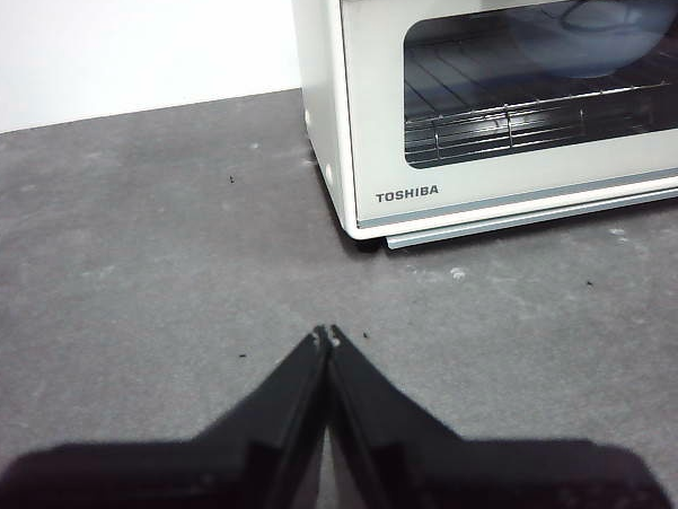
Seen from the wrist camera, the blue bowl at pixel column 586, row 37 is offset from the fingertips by 15.0cm to the right.
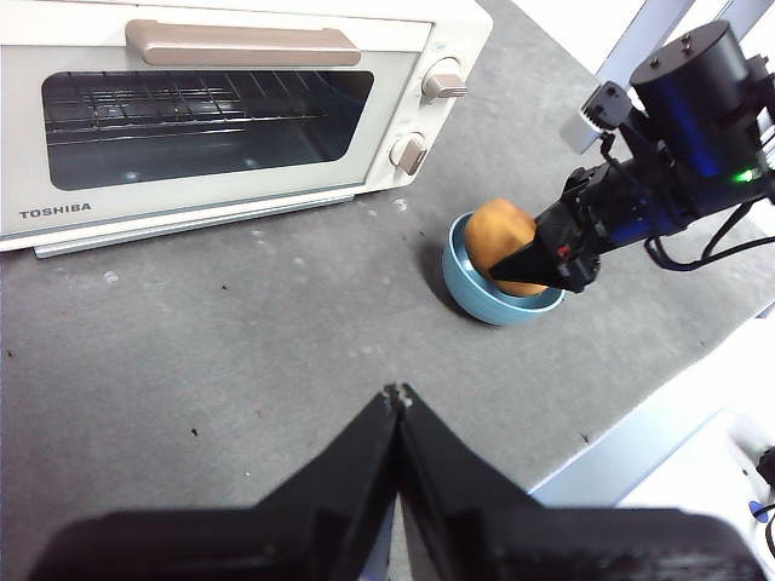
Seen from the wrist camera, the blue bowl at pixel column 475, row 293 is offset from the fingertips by 6.7cm to the right.
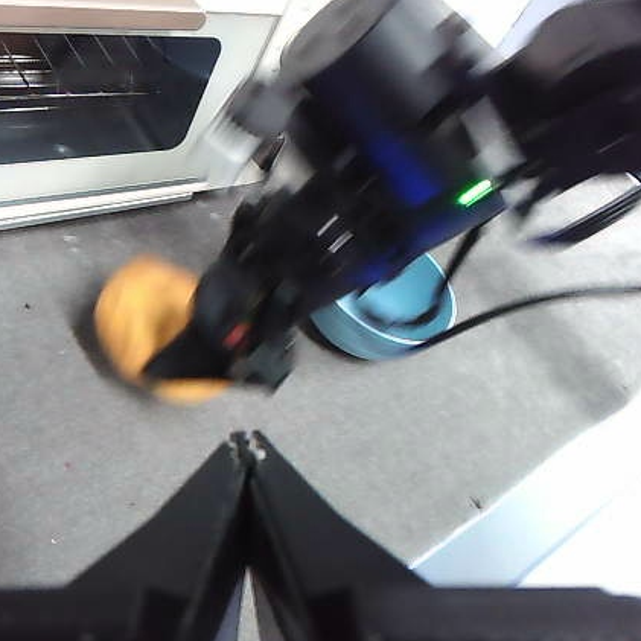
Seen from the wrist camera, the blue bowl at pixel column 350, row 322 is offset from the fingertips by 7.1cm to the right.
